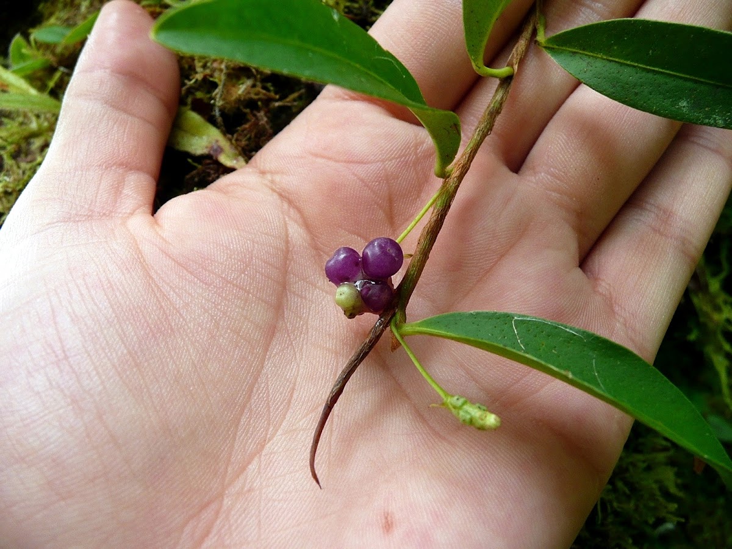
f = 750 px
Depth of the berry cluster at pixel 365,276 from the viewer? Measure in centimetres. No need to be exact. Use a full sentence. The berry cluster at pixel 365,276 appears at a camera distance of 14 centimetres.
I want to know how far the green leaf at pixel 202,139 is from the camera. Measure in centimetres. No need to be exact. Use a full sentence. The z-distance from the camera to the green leaf at pixel 202,139 is 18 centimetres.
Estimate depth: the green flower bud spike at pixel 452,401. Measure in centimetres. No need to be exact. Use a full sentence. The estimated depth of the green flower bud spike at pixel 452,401 from the camera is 12 centimetres.
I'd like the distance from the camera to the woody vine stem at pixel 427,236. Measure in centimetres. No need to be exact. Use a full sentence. The z-distance from the camera to the woody vine stem at pixel 427,236 is 14 centimetres.
